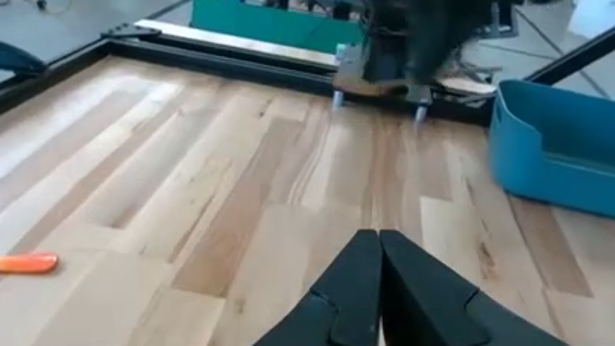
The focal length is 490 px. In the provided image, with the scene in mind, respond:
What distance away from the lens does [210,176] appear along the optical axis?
440 millimetres

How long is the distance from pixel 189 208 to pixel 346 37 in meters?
1.201

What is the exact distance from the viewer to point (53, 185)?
1.313ft

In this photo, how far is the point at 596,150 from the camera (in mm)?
548

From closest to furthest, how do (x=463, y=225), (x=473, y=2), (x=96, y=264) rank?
(x=96, y=264), (x=473, y=2), (x=463, y=225)

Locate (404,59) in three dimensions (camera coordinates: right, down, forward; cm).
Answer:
(12.1, -14.0, 60.0)

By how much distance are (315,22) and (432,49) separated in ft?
3.886

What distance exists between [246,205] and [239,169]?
2.34 inches

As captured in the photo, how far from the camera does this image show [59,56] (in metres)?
0.587

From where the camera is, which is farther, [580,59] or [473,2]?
[580,59]

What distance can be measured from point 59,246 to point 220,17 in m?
1.419

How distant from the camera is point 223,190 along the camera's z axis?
1.398 ft

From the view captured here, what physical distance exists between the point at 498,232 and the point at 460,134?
20.3 cm

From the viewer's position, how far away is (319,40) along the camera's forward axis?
5.017 ft

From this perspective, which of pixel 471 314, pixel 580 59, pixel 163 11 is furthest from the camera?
pixel 163 11

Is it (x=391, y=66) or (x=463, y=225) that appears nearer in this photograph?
(x=463, y=225)

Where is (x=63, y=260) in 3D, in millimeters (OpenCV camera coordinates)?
(-160, 57, 332)

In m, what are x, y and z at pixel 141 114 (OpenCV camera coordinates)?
(-0.174, -0.062, 0.529)

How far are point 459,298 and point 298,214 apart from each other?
339 millimetres

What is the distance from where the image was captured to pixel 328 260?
0.363 metres

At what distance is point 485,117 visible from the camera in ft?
2.042

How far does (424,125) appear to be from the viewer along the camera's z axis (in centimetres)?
60.6

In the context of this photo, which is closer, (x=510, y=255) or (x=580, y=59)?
(x=510, y=255)
